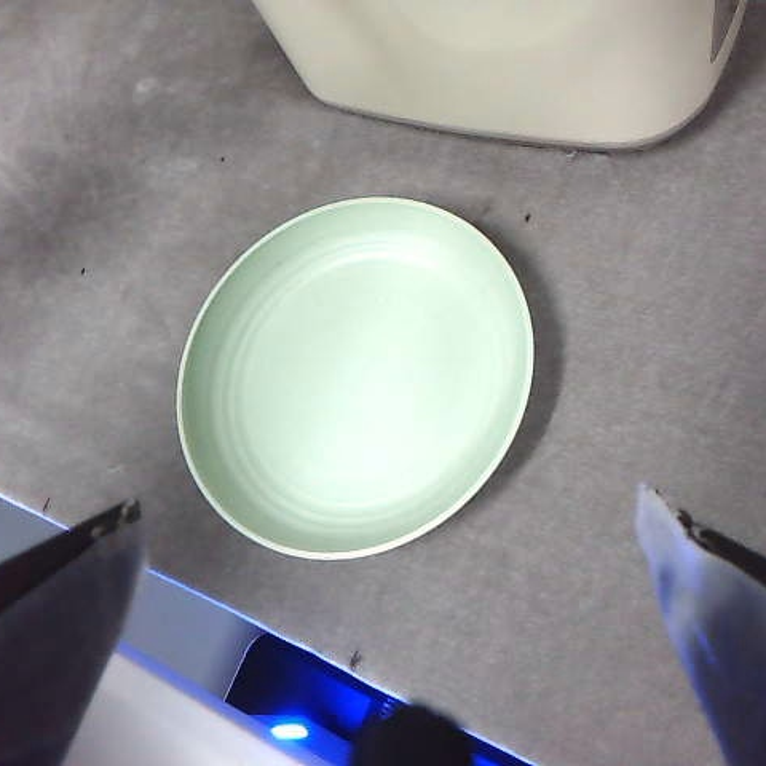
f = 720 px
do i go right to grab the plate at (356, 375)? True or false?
False
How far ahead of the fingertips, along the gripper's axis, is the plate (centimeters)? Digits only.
24.8
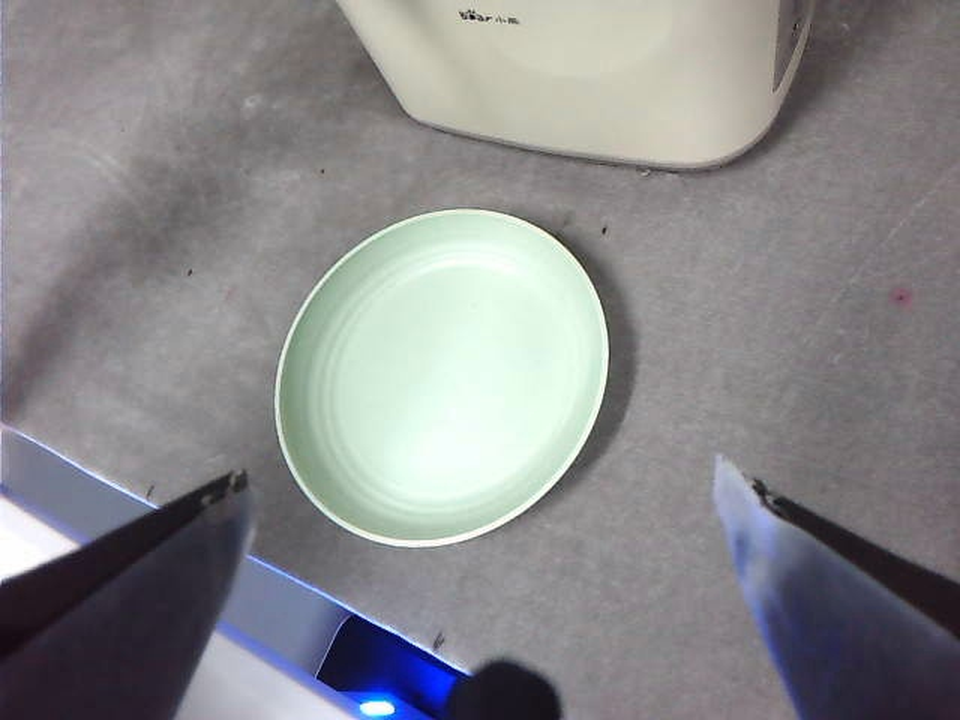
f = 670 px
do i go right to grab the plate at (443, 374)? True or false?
False
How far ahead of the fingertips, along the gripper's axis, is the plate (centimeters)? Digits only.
24.7
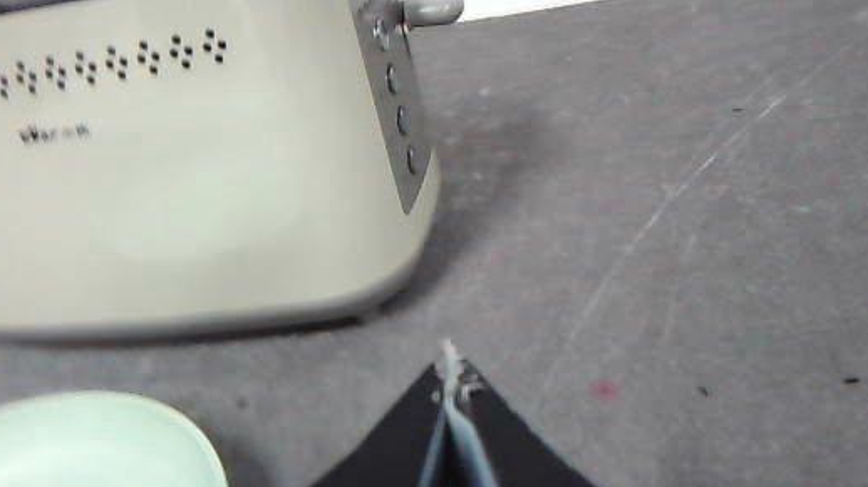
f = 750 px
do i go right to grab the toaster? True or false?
False
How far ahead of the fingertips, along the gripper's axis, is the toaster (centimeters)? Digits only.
18.1
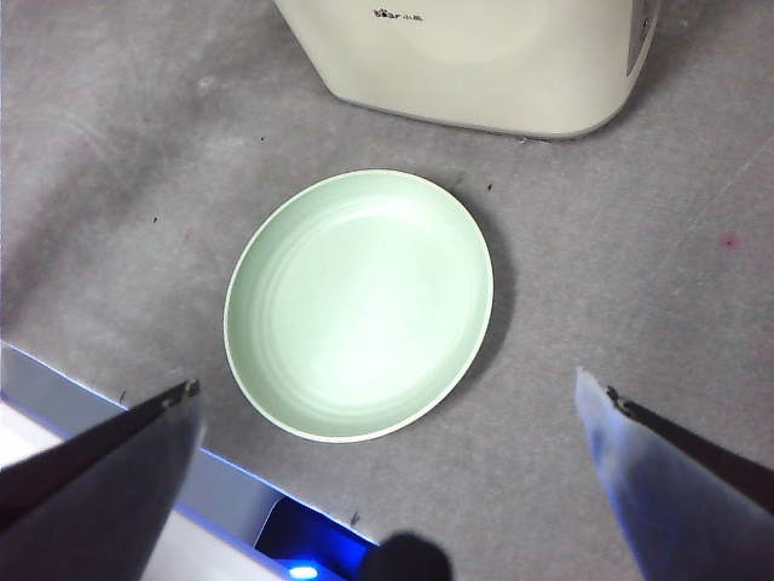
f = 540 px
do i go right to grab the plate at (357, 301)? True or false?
False
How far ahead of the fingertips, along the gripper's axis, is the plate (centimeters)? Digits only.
24.7
